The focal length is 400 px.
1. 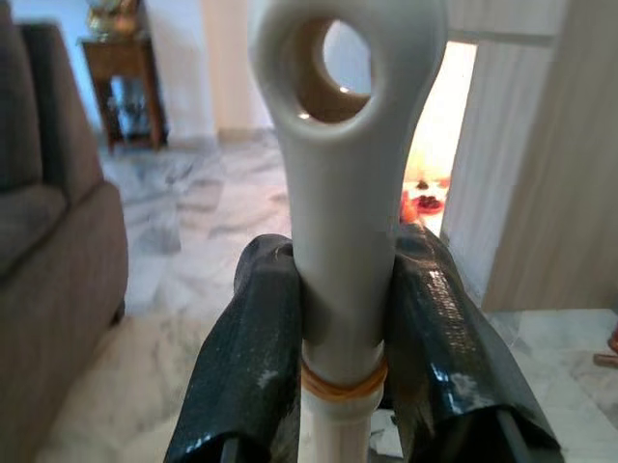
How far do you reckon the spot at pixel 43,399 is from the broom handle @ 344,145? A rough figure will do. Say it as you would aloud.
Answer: one hundred centimetres
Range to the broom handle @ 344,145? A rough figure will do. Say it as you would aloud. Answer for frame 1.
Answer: six centimetres
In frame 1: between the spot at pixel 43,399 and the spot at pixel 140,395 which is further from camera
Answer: the spot at pixel 140,395
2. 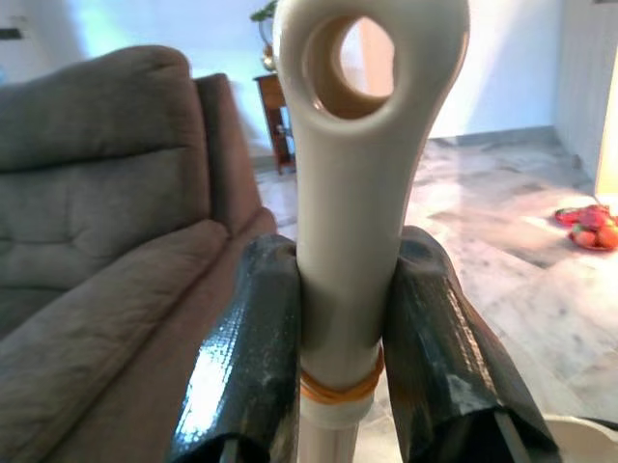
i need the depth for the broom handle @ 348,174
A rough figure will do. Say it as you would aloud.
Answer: six centimetres
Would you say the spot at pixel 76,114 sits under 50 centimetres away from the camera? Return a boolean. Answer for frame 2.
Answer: false
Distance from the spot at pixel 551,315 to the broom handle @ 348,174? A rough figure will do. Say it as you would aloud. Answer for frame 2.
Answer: one hundred thirty-three centimetres
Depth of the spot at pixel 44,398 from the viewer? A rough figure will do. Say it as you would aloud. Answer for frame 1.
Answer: eighty centimetres
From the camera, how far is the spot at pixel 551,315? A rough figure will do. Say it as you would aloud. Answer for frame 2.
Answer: one hundred seventeen centimetres
